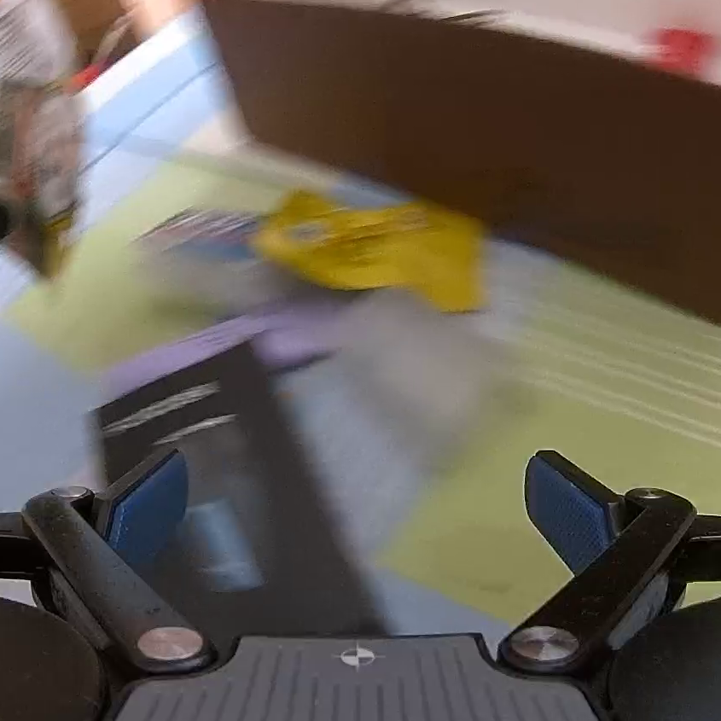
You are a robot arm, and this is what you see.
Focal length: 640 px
**Which object has the smaller footprint in reality, the brown box at (536, 123) or the yellow snack packet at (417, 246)?**
the yellow snack packet

**Measured from the camera's view, what's the offset of the yellow snack packet at (417, 246) from the brown box at (536, 123) in left/right, up/down and forward/back? I need it in centimeters.**
4.5 cm left; 4.7 cm down; 6.7 cm forward

